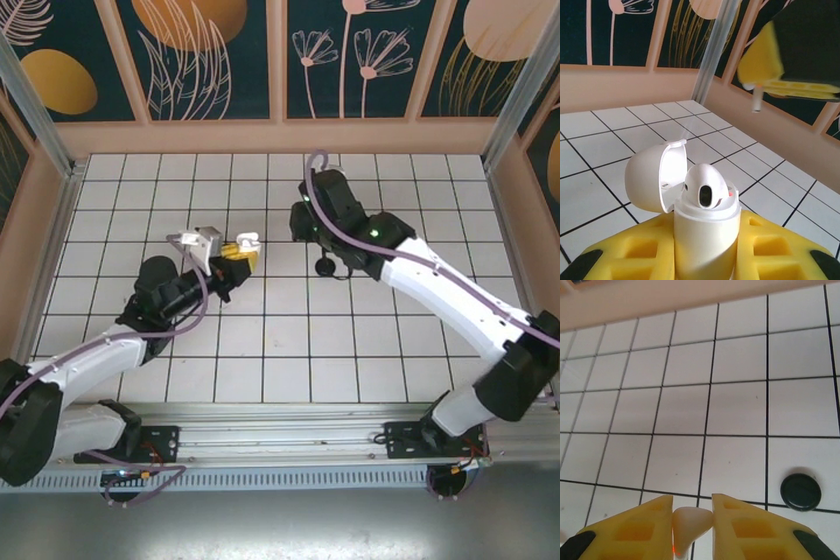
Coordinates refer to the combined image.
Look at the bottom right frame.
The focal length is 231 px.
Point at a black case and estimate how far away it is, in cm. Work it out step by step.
Pixel: (800, 491)
Endpoints: (800, 473), (800, 511)
Size in pixels = 511 - 473 = 38 px
True size ≈ 4.8 cm
Depth = focal length × true size / size in pixels = 231 × 4.8 / 38 = 29.2 cm
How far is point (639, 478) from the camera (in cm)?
40.0
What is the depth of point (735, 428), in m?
0.377
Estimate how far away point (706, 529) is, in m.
0.091
